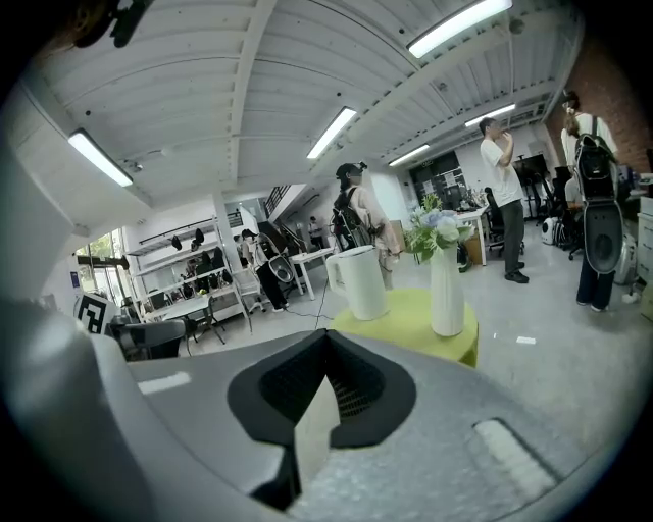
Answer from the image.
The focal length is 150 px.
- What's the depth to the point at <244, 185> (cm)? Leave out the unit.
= 305
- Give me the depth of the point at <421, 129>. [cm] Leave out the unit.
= 263
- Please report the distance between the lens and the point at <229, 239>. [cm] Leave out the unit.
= 288
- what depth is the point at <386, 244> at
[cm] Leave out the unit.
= 116
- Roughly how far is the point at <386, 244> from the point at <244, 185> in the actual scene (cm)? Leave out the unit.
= 335
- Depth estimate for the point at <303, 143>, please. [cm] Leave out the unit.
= 251
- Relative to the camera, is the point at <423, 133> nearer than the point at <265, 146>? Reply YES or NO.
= NO
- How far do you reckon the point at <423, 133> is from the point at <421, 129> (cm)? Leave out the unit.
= 18
